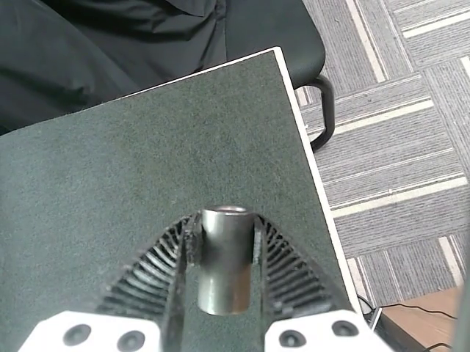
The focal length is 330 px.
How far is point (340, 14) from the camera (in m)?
0.976
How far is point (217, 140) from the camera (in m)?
0.272
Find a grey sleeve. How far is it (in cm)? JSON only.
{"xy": [225, 260], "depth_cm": 12.5}
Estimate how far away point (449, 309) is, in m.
0.624
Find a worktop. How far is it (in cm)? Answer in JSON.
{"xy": [109, 182], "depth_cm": 28.6}
